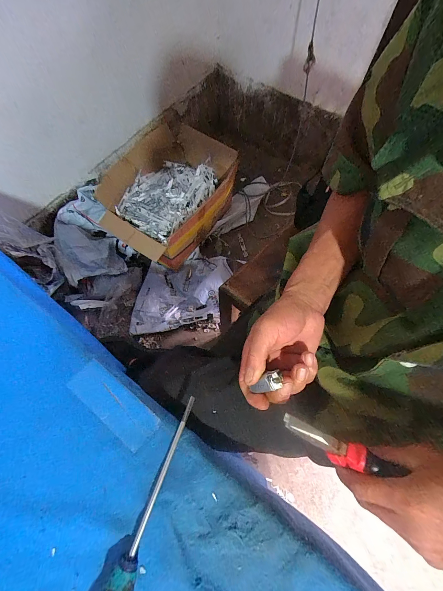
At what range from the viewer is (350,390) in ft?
1.06

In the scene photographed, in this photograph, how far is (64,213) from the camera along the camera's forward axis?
86.1cm

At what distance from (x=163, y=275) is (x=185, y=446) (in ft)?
2.71

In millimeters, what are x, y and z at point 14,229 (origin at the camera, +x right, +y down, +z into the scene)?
(-603, -192, 742)

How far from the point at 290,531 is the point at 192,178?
1.06m

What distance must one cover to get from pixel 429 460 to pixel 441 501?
34 millimetres

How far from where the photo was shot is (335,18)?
731 millimetres

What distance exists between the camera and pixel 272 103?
1.02m

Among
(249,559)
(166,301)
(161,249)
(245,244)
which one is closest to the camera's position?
(249,559)

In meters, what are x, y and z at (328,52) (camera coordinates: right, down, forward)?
(0.343, -0.778, 0.815)

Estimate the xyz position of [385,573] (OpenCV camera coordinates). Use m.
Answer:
(0.459, 0.775, 0.711)

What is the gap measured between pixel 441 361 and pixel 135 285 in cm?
94.7

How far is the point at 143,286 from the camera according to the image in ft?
3.33

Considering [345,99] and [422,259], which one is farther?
[345,99]

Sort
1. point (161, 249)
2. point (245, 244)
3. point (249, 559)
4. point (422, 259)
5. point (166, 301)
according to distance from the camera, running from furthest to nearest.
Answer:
point (245, 244)
point (166, 301)
point (161, 249)
point (249, 559)
point (422, 259)

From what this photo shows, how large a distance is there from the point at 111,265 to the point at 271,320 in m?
0.81

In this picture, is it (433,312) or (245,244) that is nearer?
(433,312)

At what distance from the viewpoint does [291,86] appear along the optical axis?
3.271 feet

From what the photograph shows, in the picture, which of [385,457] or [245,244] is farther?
[245,244]

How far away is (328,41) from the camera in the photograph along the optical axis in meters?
0.79

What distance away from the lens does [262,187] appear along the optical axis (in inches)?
43.17

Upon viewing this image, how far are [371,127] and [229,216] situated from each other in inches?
33.22

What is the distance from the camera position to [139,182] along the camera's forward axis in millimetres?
961
